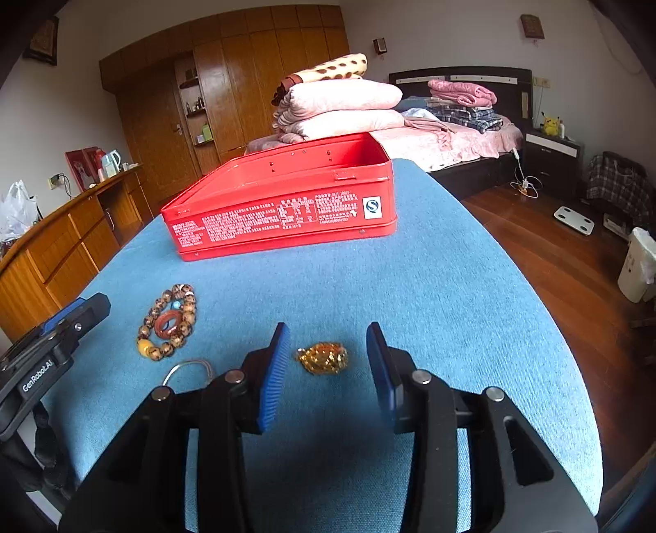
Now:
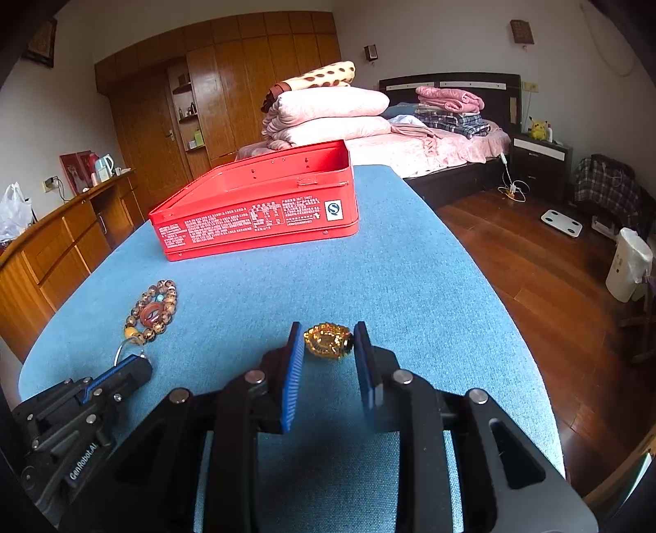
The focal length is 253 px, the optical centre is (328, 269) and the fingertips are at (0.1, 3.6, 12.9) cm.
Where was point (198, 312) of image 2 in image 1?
[224, 323]
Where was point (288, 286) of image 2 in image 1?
[329, 293]
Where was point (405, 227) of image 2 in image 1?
[445, 227]
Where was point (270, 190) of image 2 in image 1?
[305, 184]
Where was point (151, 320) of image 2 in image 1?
[168, 331]
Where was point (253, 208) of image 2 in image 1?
[281, 204]
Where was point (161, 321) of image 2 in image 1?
[181, 333]
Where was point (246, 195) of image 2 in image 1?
[273, 190]
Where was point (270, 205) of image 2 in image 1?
[302, 201]
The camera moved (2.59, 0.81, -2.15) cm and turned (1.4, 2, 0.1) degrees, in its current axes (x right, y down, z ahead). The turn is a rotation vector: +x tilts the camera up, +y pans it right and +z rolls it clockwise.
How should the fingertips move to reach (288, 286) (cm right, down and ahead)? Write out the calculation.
In image 1: (329, 293)
Lens distortion: small
With the camera's turn undone = (329, 293) rotated by (-1.4, -2, -0.1) degrees = (320, 299)
Shift in x = 320 − 288 = 32 px
Pixels from centre = 320 − 328 = -8 px
Depth = (focal length × move right − pixels from centre × move ahead) ÷ shift = (253 × 2.59 − (-8) × (-2.15)) ÷ 32 = (655.27 − 17.2) ÷ 32 = 638.07 ÷ 32 = 19.9 cm
Right of the camera = (x − centre x) × depth ÷ focal length = (288 − 328) × 19.9 ÷ 253 = -3.1 cm
Down from the camera = (y − centre y) × depth ÷ focal length = (286 − 269) × 19.9 ÷ 253 = 1.3 cm
Offset = (right, down, depth) − fingertips = (-3.1, 1.3, 19.9) − (0.1, 3.6, 12.9) = (-3.2, -2.3, 7.0) cm
Would the fingertips close on that exact spot? no
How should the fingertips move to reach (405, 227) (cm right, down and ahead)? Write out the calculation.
In image 1: (445, 227)
Lens distortion: too large to triangulate
Depth by eye ≈ 25.1 cm
Right of the camera ≈ 8.0 cm
Down from the camera ≈ -4.4 cm
Offset = (right, down, depth) − fingertips = (8.0, -4.4, 25.1) − (0.1, 3.6, 12.9) = (7.9, -8.0, 12.2) cm
Would the fingertips close on that exact spot? no
